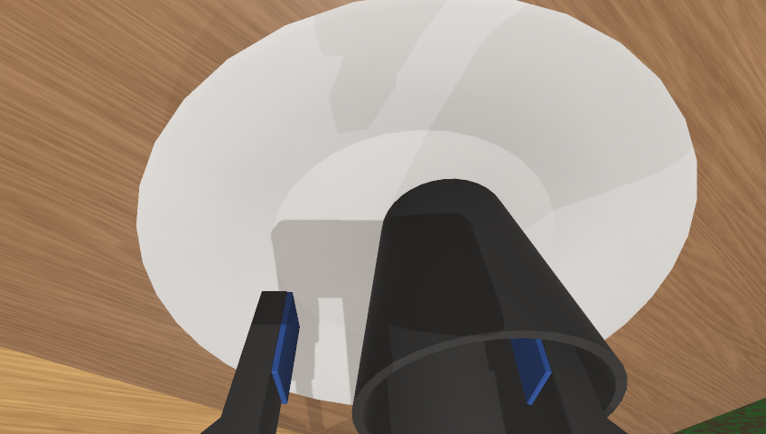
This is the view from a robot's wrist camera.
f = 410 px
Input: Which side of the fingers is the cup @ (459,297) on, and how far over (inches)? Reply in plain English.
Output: The left/right gap between the gripper fingers and the cup @ (459,297) measures 0.5 in to the right.
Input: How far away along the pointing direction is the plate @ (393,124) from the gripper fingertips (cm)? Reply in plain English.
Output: Measured along the approach axis, the fingertips are short of the plate @ (393,124) by 5.4 cm.
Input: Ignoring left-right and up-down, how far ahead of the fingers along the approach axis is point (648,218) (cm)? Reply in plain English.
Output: Point (648,218) lies ahead of the gripper tips, along the gripper axis, by 4.5 cm.
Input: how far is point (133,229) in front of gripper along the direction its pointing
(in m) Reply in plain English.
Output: The remaining forward travel before the fingers are even with point (133,229) is 0.052 m.
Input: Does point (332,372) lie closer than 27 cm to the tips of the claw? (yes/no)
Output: Yes.
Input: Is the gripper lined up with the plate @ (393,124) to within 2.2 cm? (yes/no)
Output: No.
